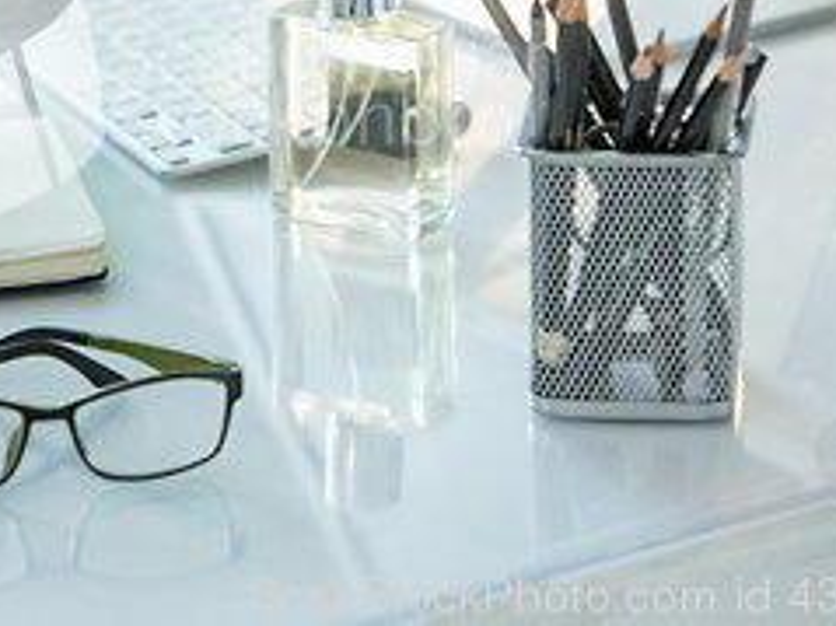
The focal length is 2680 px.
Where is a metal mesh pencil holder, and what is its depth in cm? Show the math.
Location: (634, 285)
Endpoints: (631, 417), (641, 155)
Apparent size = √((641 − 631)² + (417 − 155)²) = 262 px
Physical size ≈ 8.6 cm
Depth = focal length × physical size / apparent size = 2680 × 8.6 / 262 = 88.0 cm
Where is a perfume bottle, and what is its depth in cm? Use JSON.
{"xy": [362, 96], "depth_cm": 98.1}
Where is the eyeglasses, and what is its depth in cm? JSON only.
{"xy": [1, 424], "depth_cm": 89.6}
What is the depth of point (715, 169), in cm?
86.7
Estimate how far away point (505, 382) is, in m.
0.916
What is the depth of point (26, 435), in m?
0.871
